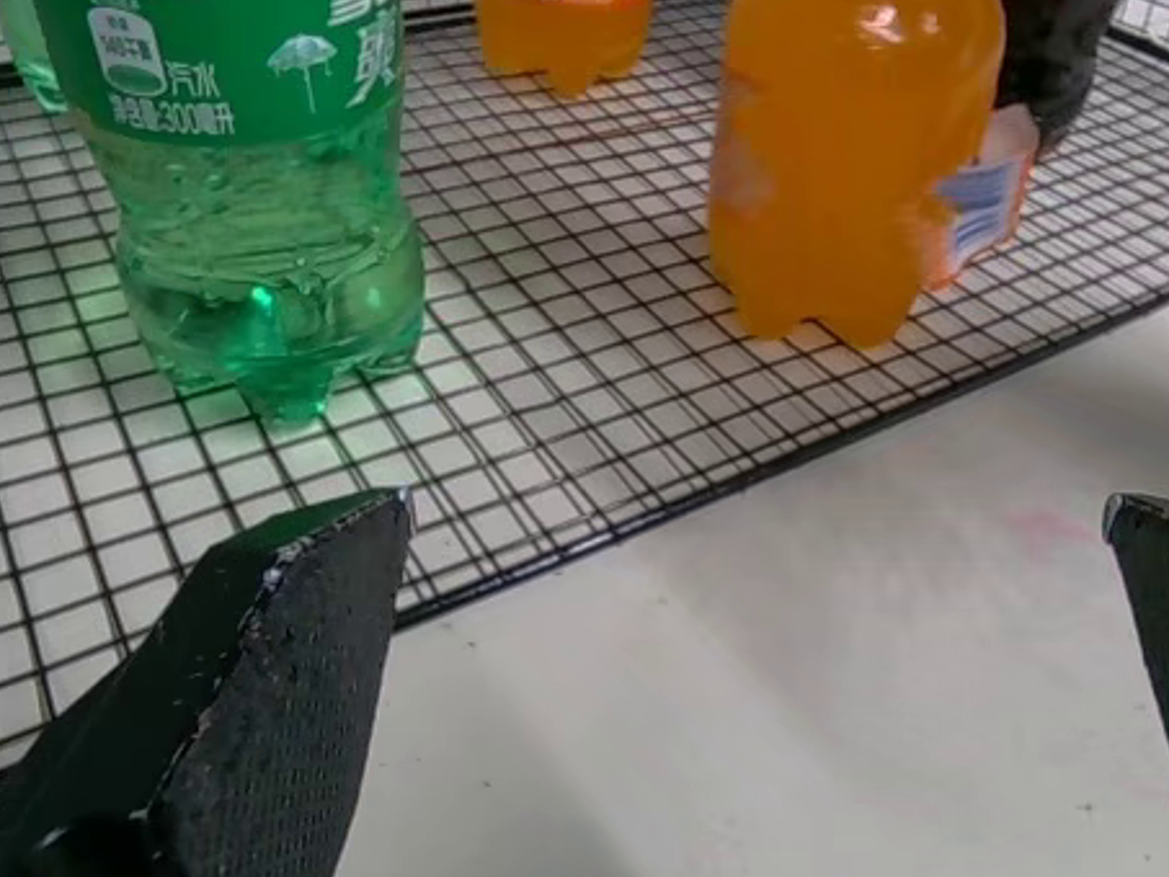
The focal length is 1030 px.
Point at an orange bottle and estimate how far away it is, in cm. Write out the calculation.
Position in the image: (865, 39)
Opposite edges: (728, 61), (995, 92)
Size in the image = sqrt((995 - 728)^2 + (92 - 61)^2) = 269 px
Real size: about 5.8 cm
Depth = focal length * real size / size in the image = 1030 * 5.8 / 269 = 22.2 cm
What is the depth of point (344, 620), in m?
0.085
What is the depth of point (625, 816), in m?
0.162
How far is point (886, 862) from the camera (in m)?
0.161
